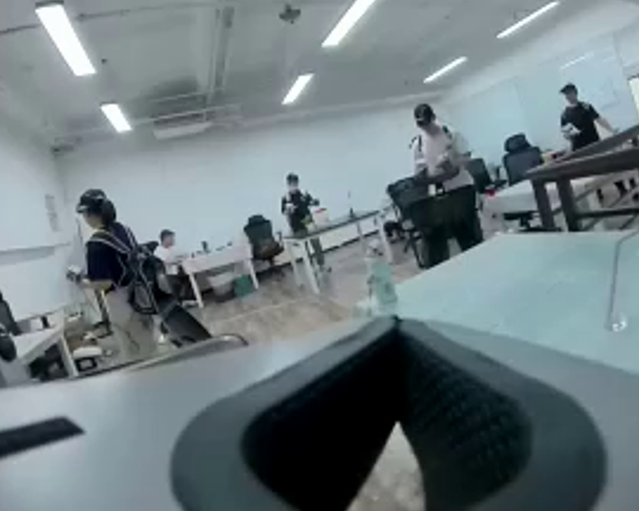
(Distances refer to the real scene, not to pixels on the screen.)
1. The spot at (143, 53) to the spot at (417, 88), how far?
About 13.6 ft.
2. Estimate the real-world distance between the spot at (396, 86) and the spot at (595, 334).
About 18.6 ft.
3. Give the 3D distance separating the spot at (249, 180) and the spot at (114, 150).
About 7.5 ft.
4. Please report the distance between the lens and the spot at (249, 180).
About 19.9 ft.
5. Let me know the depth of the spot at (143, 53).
About 12.3 ft.
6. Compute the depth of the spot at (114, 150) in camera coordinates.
About 18.3 ft.
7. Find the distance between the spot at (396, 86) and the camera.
About 17.7 ft.
